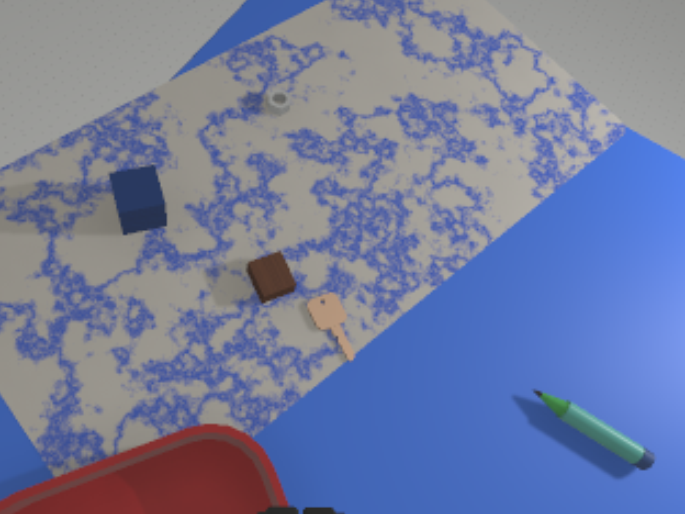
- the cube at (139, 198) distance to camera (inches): 16
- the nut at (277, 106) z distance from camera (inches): 20
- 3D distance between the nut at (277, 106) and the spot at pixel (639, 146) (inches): 14
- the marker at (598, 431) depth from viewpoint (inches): 17
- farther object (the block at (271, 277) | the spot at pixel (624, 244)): spot at pixel (624, 244)
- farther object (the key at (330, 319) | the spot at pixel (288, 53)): spot at pixel (288, 53)
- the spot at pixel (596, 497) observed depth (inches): 17
